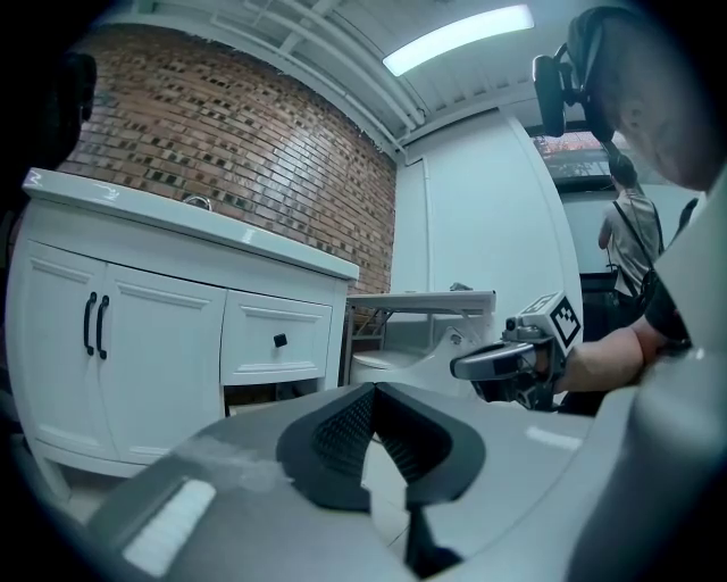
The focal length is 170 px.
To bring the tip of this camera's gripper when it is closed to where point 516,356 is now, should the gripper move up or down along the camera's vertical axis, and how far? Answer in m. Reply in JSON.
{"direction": "down", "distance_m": 0.021}

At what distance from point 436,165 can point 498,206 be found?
2.254 feet

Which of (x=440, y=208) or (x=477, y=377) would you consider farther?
(x=440, y=208)

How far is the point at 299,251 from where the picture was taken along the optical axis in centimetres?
40.9

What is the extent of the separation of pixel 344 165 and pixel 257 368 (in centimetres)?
133.7

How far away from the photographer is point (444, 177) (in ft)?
3.853

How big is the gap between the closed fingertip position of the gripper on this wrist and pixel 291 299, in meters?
0.384

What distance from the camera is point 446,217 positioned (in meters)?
1.125

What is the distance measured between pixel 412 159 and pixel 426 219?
752 millimetres

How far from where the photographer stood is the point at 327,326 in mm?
498

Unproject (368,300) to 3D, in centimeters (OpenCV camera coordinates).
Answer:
(1.3, 3.6, 79.4)

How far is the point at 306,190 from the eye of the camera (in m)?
0.888

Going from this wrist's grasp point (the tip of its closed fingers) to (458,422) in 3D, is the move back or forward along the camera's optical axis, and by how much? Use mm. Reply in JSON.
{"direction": "back", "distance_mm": 58}

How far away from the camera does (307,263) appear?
16.83 inches

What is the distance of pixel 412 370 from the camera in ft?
2.179

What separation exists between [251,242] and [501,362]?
481mm

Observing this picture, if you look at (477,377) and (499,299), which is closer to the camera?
(477,377)

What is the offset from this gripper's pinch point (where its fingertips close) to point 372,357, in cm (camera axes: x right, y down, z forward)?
(2.4, 27.9, 74.1)

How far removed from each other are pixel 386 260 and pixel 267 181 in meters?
0.980

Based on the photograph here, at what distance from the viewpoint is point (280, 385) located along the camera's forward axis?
64.2 centimetres

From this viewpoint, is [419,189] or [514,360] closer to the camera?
[514,360]

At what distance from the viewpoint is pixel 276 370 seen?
15.58 inches

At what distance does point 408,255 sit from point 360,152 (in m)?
0.953

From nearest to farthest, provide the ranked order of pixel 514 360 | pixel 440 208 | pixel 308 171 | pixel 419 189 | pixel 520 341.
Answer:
pixel 514 360 < pixel 520 341 < pixel 308 171 < pixel 440 208 < pixel 419 189

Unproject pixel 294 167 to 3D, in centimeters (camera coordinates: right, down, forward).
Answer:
(-41.5, -73.4, 83.1)

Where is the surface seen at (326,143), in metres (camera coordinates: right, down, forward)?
(-0.277, -1.057, 0.973)

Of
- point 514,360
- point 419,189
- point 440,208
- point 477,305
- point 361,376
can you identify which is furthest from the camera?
point 419,189
